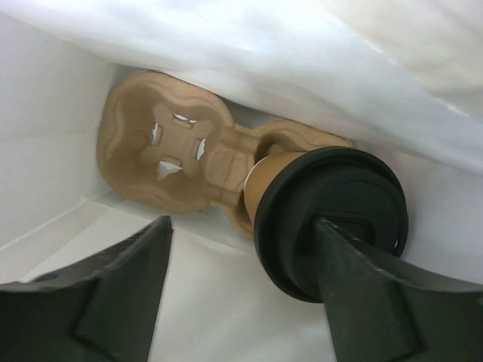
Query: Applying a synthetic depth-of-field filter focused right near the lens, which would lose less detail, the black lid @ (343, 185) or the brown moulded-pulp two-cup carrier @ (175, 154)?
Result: The black lid.
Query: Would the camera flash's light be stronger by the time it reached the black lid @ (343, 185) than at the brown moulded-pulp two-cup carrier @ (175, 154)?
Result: Yes.
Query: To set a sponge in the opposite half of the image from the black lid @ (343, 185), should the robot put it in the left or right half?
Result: Left.
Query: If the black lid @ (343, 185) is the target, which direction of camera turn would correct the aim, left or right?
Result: Right.
